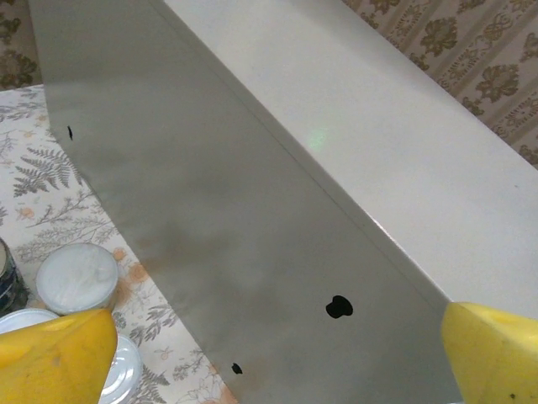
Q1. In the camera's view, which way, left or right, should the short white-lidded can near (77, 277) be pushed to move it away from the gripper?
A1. left

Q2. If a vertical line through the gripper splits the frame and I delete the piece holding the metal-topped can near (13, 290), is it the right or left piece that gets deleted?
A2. left

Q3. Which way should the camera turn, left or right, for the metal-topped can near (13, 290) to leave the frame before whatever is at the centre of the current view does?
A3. right

